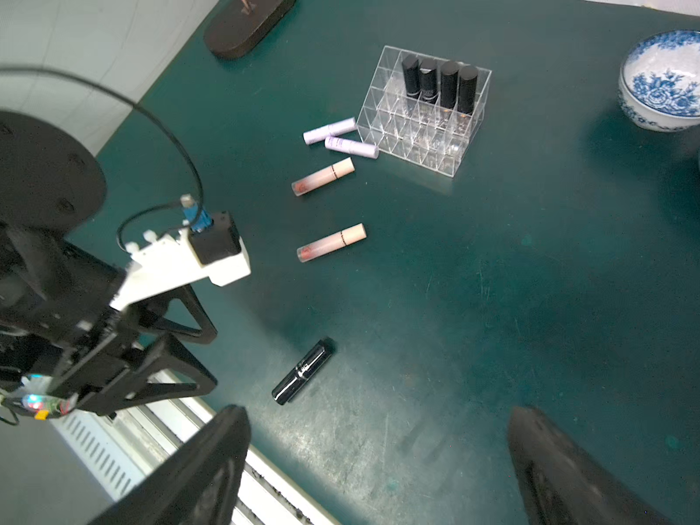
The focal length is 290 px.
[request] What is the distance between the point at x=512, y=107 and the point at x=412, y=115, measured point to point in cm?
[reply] About 13.9 centimetres.
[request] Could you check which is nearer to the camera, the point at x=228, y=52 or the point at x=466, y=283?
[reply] The point at x=466, y=283.
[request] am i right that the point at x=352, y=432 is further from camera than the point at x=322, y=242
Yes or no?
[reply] No.
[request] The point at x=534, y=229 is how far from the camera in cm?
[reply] About 32.9 centimetres.
